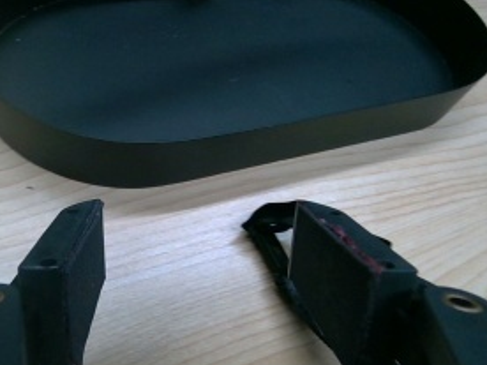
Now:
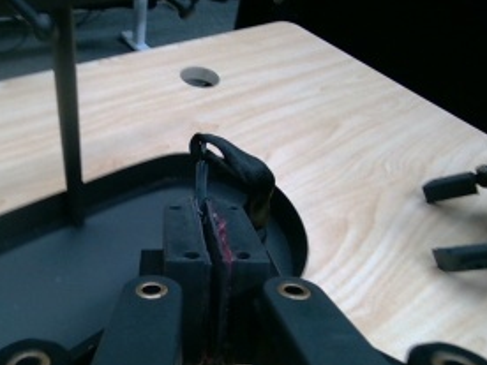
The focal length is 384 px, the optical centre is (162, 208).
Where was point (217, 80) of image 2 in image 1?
out of view
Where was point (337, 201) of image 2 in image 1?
out of view
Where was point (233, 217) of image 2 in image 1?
on the gripper
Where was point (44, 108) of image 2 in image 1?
out of view
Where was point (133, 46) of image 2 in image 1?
out of view
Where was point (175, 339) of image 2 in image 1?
on the gripper
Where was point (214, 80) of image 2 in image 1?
out of view
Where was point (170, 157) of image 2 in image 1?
out of view
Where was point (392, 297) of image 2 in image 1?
out of view
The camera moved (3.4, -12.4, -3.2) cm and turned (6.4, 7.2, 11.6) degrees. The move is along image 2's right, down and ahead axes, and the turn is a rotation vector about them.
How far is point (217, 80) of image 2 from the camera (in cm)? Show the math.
Match in image 1: out of view, so can't triangulate
Depth by eye ~ 47.3 cm
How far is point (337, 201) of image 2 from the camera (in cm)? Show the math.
Match in image 1: out of view, so can't triangulate
Depth by eye ~ 35.4 cm
